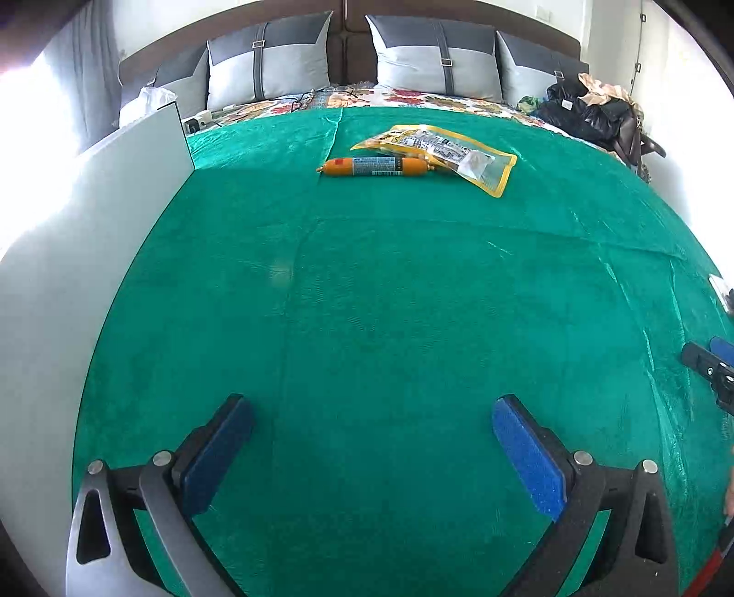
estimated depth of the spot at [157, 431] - 10 centimetres
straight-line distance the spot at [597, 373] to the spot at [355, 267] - 15 centimetres
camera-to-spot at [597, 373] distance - 11 centimetres
